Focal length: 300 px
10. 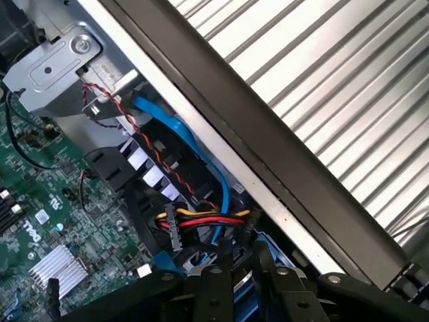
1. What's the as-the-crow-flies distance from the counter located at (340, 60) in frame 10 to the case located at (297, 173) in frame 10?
273 mm
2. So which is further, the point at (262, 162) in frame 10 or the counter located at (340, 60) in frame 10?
the counter located at (340, 60) in frame 10
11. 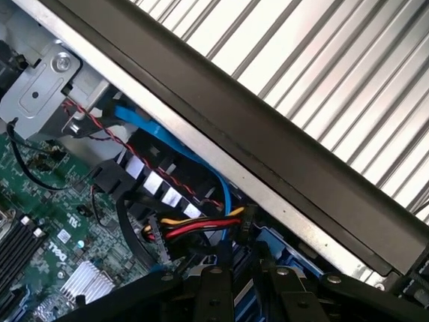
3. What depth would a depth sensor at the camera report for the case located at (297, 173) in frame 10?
176 mm
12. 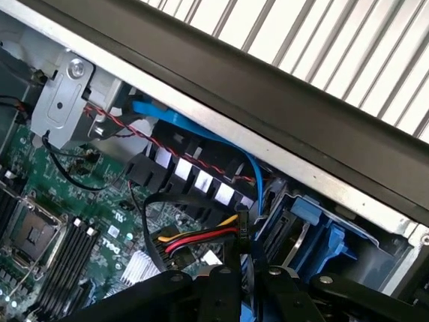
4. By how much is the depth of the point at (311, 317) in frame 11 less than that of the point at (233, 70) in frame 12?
90 mm
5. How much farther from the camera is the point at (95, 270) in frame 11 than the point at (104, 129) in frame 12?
118 mm
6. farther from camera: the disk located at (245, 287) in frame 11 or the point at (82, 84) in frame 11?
the point at (82, 84) in frame 11
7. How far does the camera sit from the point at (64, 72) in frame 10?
266 mm
